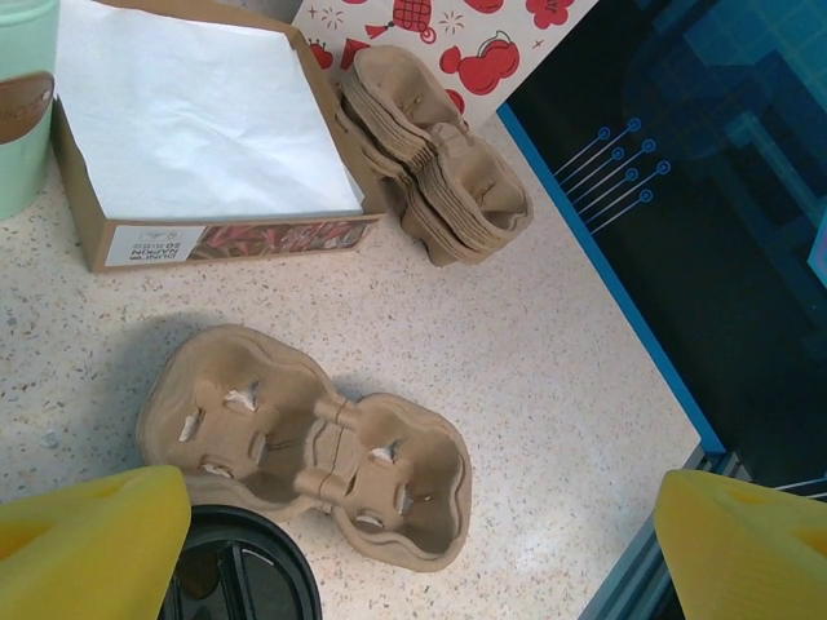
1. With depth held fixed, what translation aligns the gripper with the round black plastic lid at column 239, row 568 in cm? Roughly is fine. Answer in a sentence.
Move 6 centimetres to the left and 9 centimetres down.
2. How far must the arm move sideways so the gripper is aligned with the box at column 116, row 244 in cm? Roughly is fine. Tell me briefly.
Close to 18 centimetres to the left.
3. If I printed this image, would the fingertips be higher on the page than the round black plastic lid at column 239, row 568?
Yes.
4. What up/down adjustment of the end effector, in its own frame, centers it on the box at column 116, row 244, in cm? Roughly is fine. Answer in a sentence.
The up/down move of the end effector in its own frame that lines it up with the box at column 116, row 244 is 3 centimetres down.
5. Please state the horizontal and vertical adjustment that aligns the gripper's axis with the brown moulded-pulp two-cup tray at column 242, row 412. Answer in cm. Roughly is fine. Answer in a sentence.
The in-plane displacement from the gripper axis to the brown moulded-pulp two-cup tray at column 242, row 412 amounts to 12 centimetres to the left and 13 centimetres down.
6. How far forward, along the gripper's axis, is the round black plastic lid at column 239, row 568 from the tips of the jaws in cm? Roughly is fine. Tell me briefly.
5 centimetres in the pointing direction.
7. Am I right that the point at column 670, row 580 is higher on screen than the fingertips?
No.
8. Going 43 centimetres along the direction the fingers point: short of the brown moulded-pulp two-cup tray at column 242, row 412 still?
No.
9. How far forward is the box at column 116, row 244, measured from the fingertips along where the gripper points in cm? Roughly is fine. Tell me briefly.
21 centimetres forward.
